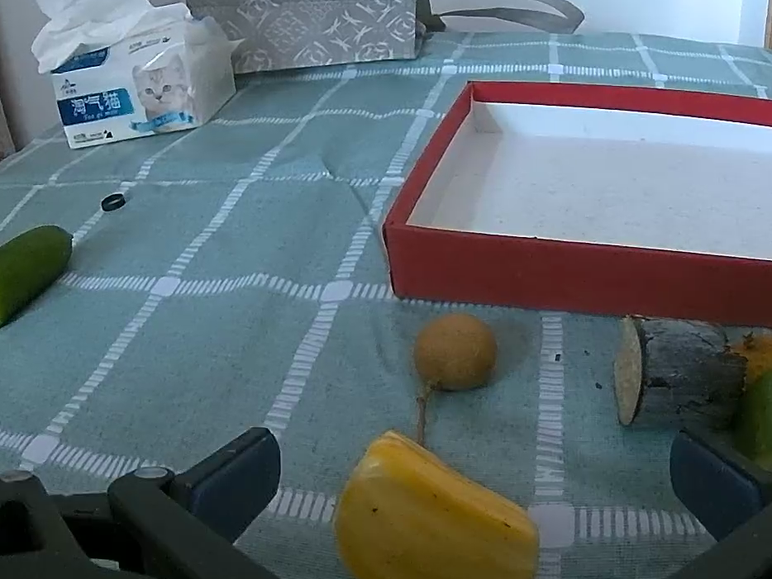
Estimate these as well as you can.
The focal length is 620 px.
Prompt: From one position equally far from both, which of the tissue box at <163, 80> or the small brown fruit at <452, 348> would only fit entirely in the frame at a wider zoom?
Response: The tissue box.

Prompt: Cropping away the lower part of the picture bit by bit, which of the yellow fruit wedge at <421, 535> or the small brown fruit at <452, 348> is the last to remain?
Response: The small brown fruit.

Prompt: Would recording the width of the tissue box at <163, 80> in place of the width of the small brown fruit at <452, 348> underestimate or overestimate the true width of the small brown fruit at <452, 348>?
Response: Overestimate.

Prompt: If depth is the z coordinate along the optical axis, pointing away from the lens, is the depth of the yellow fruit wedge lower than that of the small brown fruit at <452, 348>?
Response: Yes.

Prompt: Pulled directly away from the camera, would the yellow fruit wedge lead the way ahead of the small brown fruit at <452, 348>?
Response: No.

